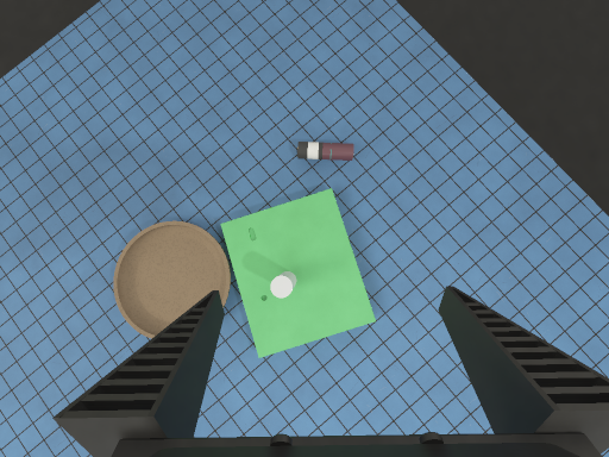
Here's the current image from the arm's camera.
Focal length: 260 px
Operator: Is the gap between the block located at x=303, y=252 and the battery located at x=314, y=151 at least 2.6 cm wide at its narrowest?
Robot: Yes
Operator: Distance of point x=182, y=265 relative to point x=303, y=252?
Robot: 15.9 cm
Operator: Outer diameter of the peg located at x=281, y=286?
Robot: 2.2 cm
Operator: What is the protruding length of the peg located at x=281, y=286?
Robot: 5.8 cm
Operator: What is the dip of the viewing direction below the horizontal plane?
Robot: 84°
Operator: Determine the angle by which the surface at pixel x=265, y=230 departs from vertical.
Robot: 90°
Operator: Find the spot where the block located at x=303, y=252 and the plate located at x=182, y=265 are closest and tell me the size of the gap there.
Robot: 0.5 cm
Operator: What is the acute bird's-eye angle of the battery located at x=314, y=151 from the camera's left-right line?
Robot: 3°
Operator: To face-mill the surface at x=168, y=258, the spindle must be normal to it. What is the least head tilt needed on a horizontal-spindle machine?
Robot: 90°
